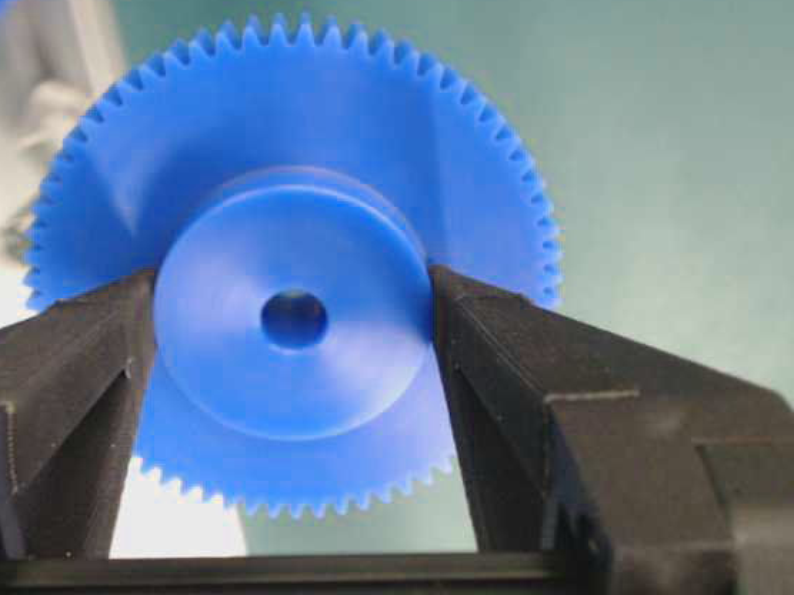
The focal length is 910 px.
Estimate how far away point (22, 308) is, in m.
0.29
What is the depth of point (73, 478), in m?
0.13
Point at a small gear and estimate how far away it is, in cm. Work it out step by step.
Position in the image: (306, 308)
Edge pixels: (147, 468), (420, 53)
Apparent size = sqrt((420 - 147)**2 + (468 - 53)**2) = 497 px
Real size ~ 9.5 cm
Depth = focal length * real size / apparent size = 910 * 9.5 / 497 = 17.4 cm
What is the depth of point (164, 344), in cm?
15.4
